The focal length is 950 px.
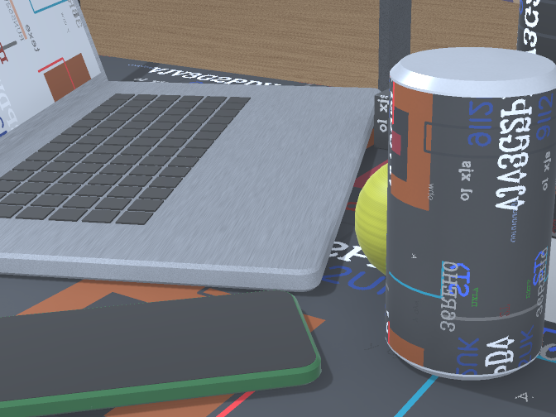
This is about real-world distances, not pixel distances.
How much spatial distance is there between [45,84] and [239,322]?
14.30 inches

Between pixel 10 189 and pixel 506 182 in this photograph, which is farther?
pixel 10 189

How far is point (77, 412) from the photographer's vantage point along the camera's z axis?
1.193ft

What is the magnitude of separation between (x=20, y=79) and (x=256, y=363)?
14.81 inches

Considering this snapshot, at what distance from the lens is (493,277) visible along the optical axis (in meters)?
0.355

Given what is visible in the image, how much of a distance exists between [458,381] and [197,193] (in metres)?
0.224

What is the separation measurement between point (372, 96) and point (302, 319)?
14.40 inches

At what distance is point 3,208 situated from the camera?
1.747 feet

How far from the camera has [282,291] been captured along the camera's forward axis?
0.436m

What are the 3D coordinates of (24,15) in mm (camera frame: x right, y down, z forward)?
(-186, -142, 701)

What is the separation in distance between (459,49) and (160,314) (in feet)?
0.562

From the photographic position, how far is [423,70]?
34.8 cm

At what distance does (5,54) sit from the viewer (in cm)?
66.3

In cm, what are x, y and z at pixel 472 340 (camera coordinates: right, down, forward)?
(7.5, 5.1, 36.5)

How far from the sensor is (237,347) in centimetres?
39.0

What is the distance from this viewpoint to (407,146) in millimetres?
353

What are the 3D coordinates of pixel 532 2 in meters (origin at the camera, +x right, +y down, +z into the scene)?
(0.105, -0.085, 0.387)

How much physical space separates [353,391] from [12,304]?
0.577ft

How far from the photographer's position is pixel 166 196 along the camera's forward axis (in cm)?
54.3
